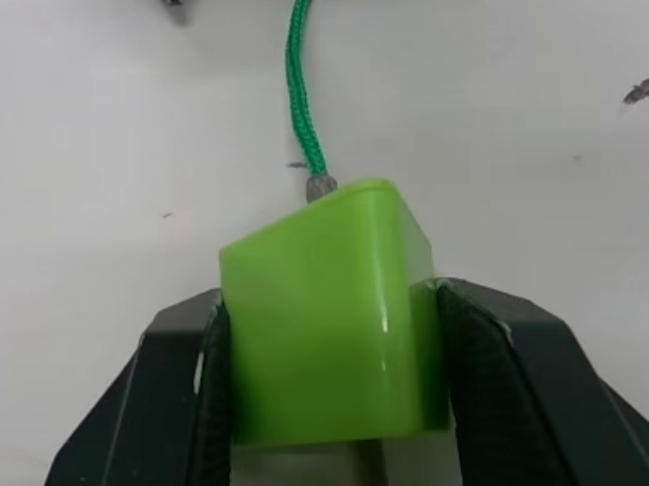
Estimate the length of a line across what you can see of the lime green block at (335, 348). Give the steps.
Actual size ≈ 2.9 cm
Endpoints: (321, 198), (345, 442)
Size in the image = sqrt((345 - 321)^2 + (442 - 198)^2) = 245 px
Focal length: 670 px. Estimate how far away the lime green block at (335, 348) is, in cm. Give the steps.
Distance = focal length * actual size / size in the image = 670 * 2.9 / 245 = 7.9 cm
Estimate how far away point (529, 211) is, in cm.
10.6
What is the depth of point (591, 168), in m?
0.109
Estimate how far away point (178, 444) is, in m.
0.063
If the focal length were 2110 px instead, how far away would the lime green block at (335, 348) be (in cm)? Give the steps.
Distance = focal length * actual size / size in the image = 2110 * 2.9 / 245 = 25.0 cm
